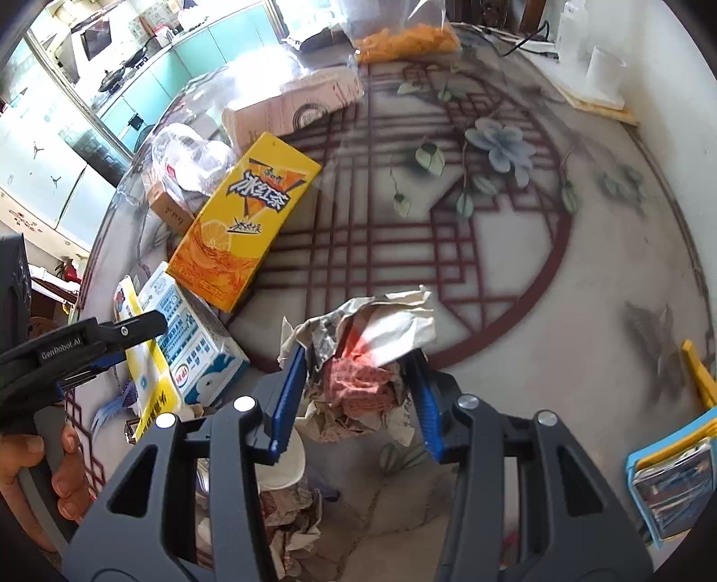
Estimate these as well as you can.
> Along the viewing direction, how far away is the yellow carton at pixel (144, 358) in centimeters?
14.1 centimetres
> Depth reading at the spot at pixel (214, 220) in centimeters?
17.0 centimetres
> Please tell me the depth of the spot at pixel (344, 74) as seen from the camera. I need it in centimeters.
24.5 centimetres
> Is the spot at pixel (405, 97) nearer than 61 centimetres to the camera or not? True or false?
true
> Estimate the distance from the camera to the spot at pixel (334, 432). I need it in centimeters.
10.6 centimetres
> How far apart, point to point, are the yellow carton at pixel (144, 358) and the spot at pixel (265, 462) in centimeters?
14.4 centimetres
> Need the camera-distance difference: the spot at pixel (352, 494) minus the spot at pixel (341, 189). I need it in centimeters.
-8.6 centimetres
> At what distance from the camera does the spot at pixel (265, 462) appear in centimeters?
6.2 centimetres
